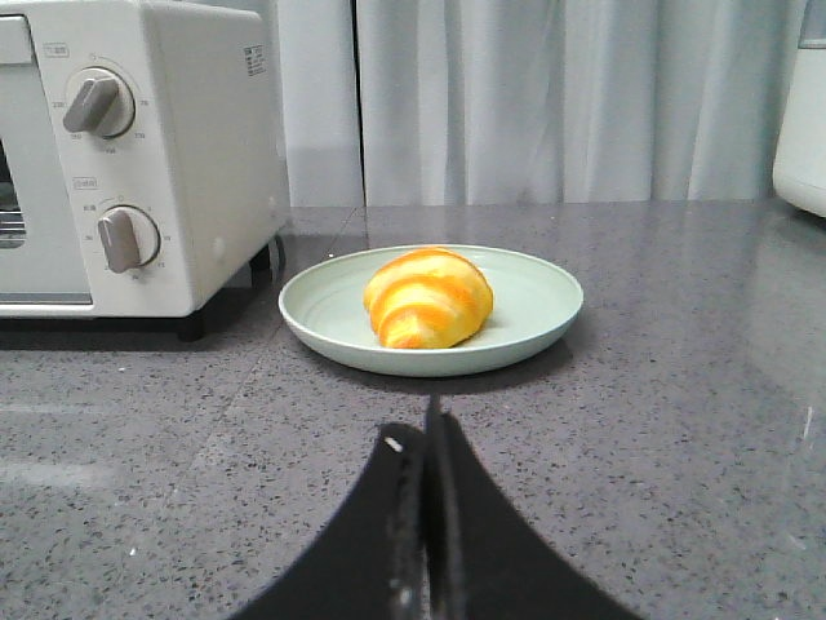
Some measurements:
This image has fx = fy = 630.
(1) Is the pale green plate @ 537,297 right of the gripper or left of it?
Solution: Confirmed: right.
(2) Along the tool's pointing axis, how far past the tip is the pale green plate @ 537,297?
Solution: The pale green plate @ 537,297: 32.0 centimetres.
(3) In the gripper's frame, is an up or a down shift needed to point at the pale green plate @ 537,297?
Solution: The gripper should go down.
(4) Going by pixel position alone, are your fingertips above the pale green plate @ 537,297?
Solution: No.
